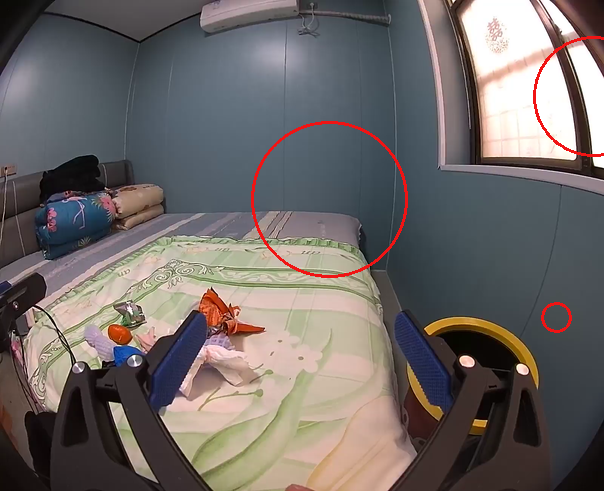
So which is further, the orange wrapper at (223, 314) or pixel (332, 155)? pixel (332, 155)
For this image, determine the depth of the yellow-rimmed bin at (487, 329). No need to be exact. about 0.34 m
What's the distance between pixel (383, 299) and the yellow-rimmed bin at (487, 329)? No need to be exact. about 1.13 m
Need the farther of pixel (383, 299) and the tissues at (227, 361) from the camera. pixel (383, 299)
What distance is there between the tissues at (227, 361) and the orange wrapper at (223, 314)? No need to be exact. about 0.12 m
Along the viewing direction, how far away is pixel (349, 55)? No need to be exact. about 1.34 m
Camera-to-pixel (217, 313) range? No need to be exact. about 0.38 m
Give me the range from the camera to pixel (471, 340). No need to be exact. about 0.36 m
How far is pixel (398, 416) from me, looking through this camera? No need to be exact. about 0.25 m
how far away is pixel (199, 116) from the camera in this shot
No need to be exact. about 1.67 m
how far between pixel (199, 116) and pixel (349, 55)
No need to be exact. about 1.37 m
